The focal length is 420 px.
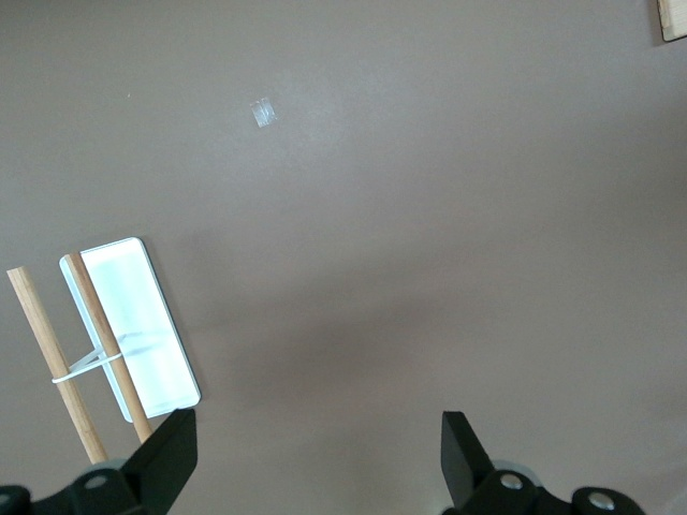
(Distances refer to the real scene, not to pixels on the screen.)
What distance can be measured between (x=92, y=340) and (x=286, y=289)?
26.2 centimetres

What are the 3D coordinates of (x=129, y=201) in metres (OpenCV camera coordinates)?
(-0.270, -0.076, 0.514)

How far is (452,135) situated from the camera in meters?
0.523

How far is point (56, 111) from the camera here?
1.610ft

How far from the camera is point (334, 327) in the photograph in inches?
22.02

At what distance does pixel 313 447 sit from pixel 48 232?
450 millimetres

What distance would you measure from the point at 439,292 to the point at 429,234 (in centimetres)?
8.0

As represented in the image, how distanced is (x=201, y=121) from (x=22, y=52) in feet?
0.697

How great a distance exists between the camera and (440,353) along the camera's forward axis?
57.5 cm

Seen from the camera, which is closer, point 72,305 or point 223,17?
point 223,17

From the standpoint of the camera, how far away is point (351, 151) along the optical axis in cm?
51.9

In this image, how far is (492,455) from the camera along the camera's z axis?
609 millimetres

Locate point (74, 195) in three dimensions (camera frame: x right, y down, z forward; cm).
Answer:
(-33.6, -8.2, 50.9)

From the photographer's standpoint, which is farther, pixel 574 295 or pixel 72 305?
pixel 574 295

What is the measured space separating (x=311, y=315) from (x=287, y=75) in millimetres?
303

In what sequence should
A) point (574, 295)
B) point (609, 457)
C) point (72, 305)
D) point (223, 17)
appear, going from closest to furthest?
point (223, 17), point (72, 305), point (574, 295), point (609, 457)

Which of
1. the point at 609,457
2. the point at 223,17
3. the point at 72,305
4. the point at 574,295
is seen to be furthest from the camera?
the point at 609,457

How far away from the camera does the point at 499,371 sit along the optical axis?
1.919 feet

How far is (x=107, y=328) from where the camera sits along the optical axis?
43.7 centimetres

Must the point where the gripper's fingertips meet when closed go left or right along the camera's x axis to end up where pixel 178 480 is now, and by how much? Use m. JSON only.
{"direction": "left", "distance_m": 0.045}

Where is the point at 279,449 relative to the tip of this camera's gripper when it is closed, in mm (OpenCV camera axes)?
(-85, 203, 423)

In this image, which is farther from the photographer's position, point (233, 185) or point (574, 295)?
point (574, 295)

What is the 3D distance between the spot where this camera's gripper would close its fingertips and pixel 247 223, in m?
0.397

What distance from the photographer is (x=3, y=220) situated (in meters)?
0.509

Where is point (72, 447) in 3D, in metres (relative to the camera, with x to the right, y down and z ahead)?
(-0.378, 0.256, 0.567)

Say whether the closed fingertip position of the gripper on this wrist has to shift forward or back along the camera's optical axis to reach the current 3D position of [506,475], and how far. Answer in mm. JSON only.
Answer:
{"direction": "back", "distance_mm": 60}

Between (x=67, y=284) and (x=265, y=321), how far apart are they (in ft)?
0.840
